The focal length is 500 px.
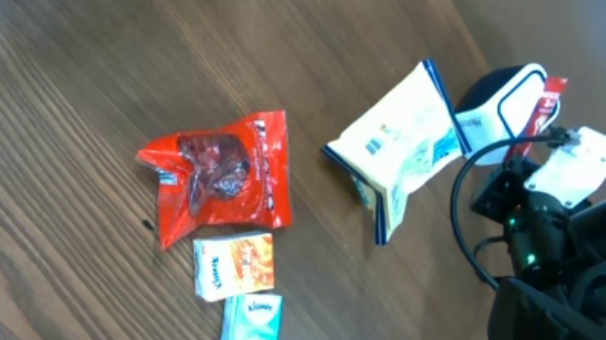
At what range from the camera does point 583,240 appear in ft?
1.482

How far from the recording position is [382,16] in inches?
24.37

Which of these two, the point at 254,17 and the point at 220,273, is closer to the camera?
the point at 220,273

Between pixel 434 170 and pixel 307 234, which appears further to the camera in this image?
pixel 434 170

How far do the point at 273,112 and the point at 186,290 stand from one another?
186 mm

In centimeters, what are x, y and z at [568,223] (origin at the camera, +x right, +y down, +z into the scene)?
(24.0, 4.7, 48.6)

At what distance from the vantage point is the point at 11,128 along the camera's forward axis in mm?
360

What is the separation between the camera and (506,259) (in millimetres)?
749

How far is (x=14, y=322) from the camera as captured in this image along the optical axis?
360 mm

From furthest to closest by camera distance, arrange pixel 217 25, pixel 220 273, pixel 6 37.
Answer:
1. pixel 217 25
2. pixel 220 273
3. pixel 6 37

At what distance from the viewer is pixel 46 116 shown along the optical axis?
1.234 ft

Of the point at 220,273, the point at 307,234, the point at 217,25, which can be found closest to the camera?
the point at 220,273

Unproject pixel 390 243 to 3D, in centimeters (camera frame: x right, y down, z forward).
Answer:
(10.0, 8.5, 61.0)

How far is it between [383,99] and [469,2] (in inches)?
9.15

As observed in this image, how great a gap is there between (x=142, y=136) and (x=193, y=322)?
175 mm

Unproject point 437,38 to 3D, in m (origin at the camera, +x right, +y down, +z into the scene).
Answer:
(0.179, -0.178, 0.683)

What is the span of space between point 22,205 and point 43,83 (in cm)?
9.9

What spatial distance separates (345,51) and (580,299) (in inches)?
13.02

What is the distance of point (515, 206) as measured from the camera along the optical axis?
1.750 feet

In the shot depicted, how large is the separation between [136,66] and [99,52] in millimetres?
34

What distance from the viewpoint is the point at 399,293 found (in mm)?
615

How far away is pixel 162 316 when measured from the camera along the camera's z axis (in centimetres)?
43.4

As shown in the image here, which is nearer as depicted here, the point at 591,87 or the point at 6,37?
the point at 6,37
